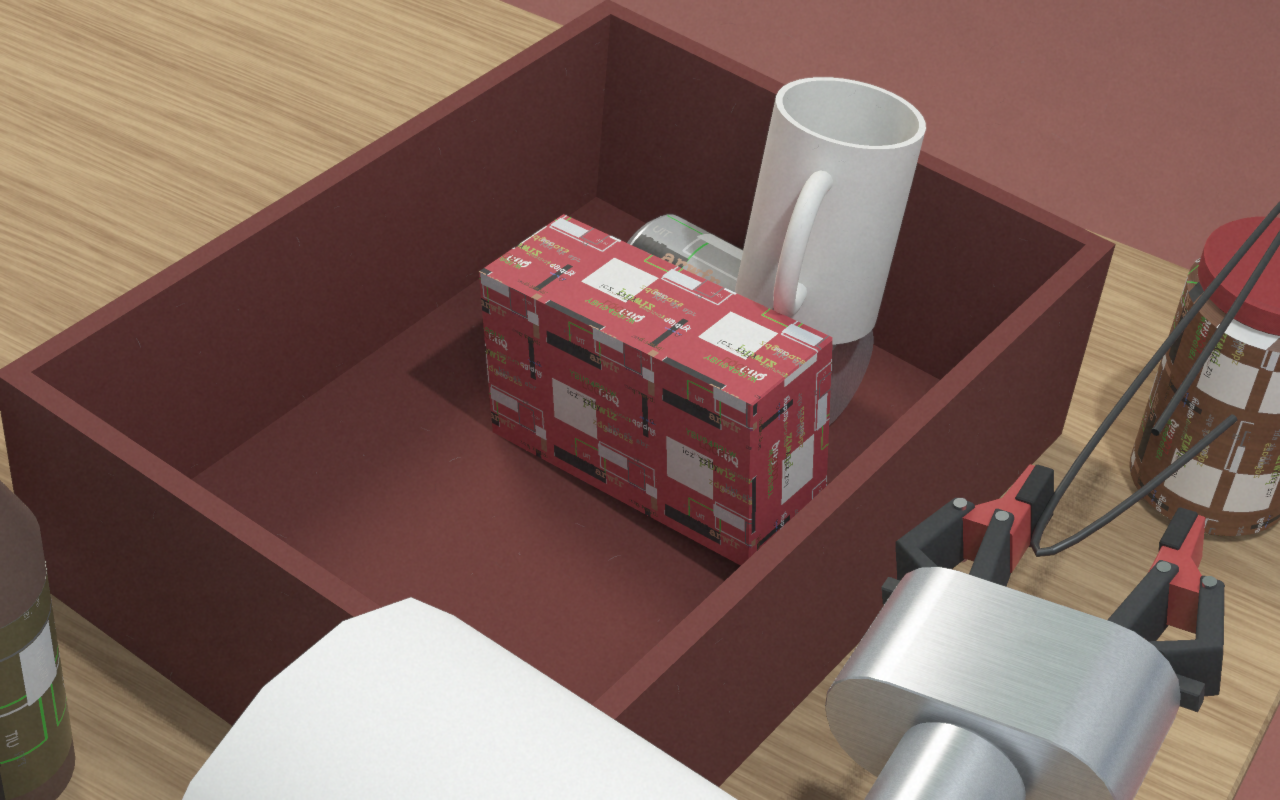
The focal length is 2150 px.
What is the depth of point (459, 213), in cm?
107.6
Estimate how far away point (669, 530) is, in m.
0.99
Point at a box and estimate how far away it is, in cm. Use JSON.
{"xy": [657, 385], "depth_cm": 93.2}
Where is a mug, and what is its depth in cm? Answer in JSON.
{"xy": [830, 203], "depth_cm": 94.2}
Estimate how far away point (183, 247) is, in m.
1.13
